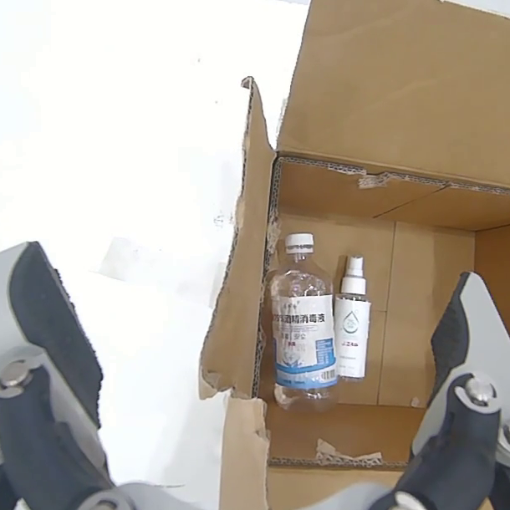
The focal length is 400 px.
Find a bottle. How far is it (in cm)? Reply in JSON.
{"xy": [301, 290], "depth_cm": 40.2}
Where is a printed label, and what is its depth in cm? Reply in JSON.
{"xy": [305, 361], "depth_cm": 39.1}
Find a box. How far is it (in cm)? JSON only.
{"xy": [442, 140], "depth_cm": 30.3}
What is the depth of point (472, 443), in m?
0.069
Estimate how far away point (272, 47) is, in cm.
48.3
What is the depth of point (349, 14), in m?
0.239
